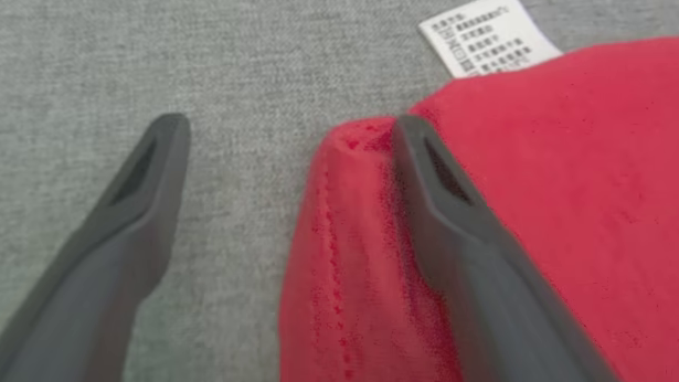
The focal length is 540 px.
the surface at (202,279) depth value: 10.6 centimeters
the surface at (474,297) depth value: 7.5 centimeters
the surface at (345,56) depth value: 12.1 centimeters
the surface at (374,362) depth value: 10.1 centimeters
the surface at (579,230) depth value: 11.1 centimeters
